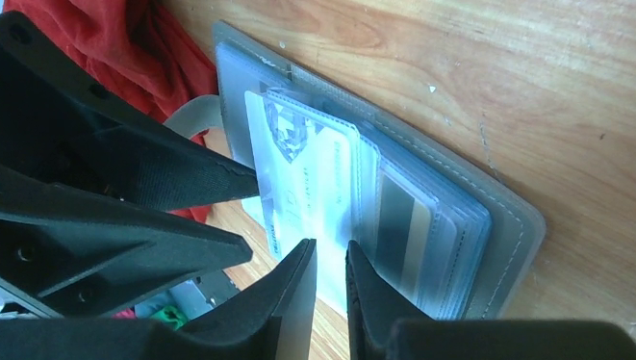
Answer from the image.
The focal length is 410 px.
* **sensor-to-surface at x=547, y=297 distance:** 104 millimetres
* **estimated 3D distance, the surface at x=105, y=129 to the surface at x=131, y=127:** 11 millimetres
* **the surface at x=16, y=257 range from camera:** 156 millimetres
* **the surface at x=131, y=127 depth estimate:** 179 millimetres
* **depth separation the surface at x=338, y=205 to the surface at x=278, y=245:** 54 millimetres
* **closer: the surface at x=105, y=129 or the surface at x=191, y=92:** The surface at x=105, y=129
